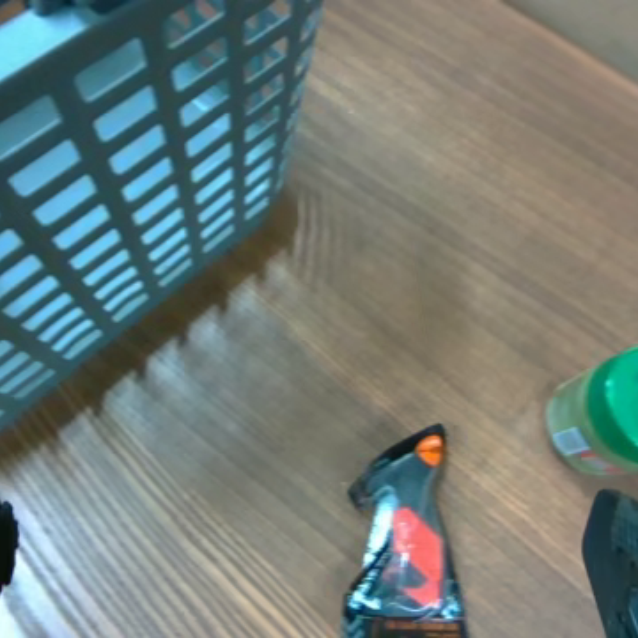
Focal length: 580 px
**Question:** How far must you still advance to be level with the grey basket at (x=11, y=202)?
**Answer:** 13.2 cm

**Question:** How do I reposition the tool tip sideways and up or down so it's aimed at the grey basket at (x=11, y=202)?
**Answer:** 10.3 cm left, then 2.0 cm up

